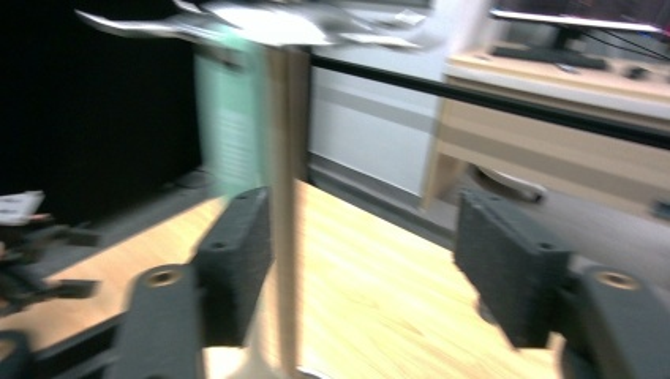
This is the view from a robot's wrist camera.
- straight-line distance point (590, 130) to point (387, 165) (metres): 0.93
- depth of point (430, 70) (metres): 1.44
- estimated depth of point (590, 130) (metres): 0.94
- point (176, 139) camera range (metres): 1.63
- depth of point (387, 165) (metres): 1.76
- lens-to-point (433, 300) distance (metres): 0.51
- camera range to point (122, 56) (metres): 1.31
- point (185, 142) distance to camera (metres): 1.67
